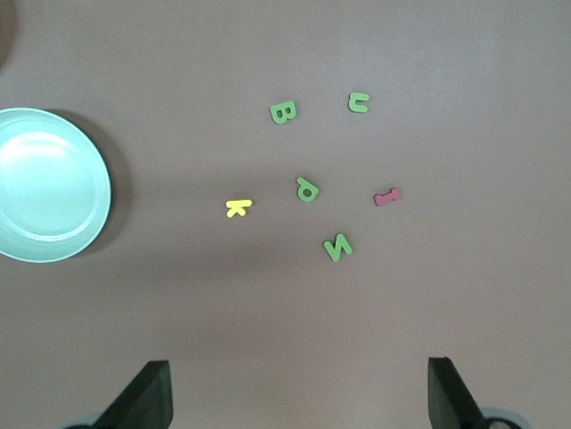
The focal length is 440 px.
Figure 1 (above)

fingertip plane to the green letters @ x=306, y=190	0.42 m.
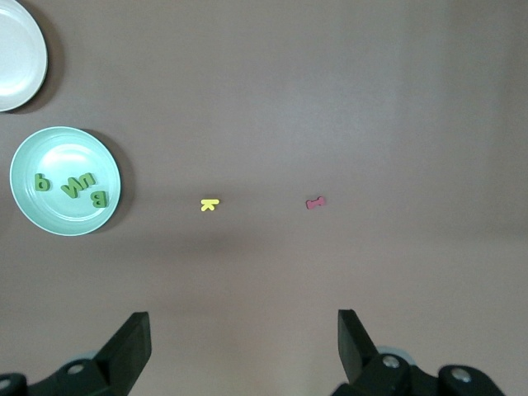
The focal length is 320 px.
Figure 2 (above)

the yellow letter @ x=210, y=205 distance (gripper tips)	0.44 m.
